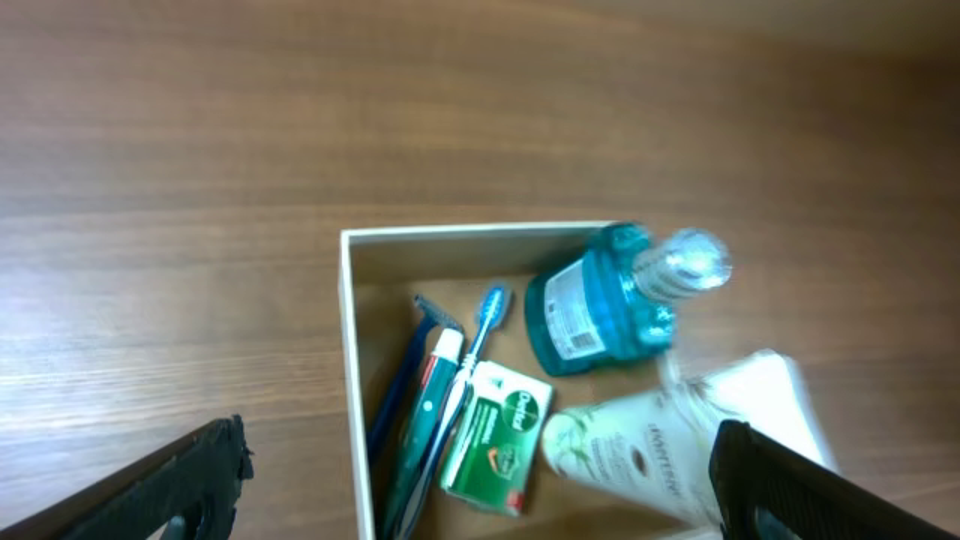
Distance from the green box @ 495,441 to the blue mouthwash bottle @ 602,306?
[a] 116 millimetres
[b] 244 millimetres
[a]
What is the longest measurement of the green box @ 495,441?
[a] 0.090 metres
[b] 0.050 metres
[a]
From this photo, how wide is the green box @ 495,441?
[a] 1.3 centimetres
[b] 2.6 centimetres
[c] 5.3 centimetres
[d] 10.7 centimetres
[c]
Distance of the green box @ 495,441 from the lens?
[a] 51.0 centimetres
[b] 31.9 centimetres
[b]
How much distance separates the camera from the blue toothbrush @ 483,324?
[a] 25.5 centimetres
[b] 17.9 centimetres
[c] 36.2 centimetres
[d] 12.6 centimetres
[c]
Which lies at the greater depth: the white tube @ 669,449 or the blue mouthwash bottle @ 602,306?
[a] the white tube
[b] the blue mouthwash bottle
[b]
